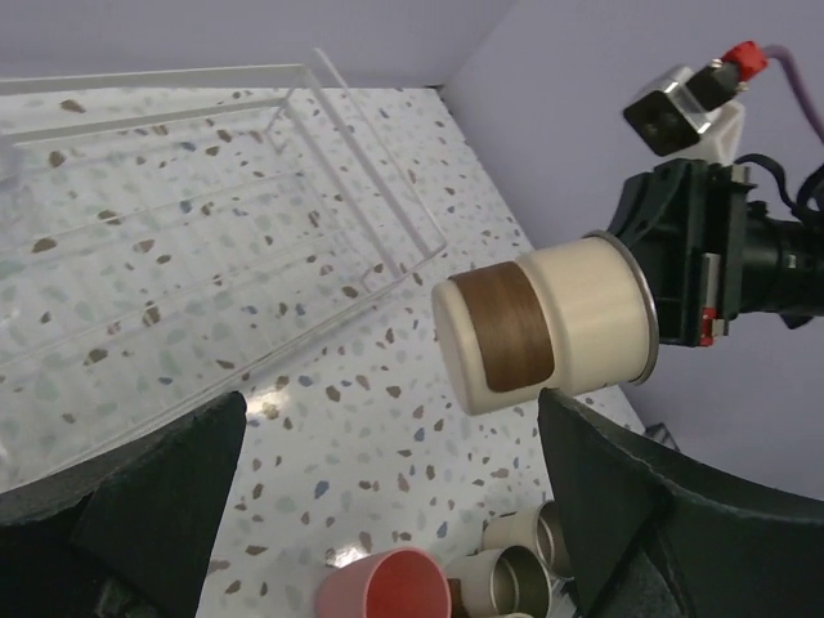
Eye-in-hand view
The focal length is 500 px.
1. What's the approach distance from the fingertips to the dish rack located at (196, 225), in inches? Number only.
13.0
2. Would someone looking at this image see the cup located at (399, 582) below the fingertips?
yes
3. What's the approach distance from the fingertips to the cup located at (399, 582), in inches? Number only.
1.1
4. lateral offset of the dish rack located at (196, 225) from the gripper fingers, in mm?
219 left
